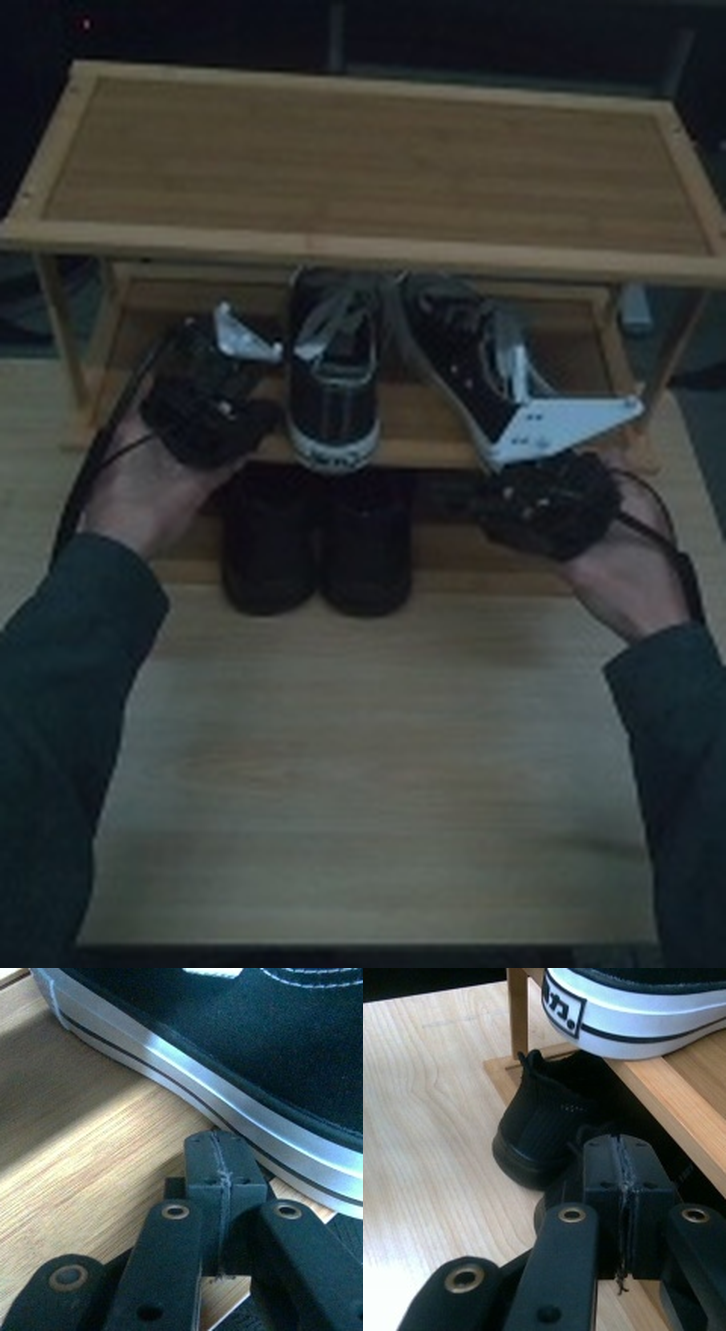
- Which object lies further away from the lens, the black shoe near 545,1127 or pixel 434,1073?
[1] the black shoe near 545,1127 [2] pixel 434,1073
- 2
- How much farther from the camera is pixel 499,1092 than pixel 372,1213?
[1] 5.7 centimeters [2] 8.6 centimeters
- 2
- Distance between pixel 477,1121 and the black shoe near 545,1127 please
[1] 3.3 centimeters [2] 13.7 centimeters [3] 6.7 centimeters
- 2
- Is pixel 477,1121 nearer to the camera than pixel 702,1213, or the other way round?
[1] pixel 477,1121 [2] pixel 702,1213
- 2
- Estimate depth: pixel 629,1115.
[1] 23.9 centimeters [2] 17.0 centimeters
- 1
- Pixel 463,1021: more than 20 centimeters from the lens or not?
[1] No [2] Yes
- 2
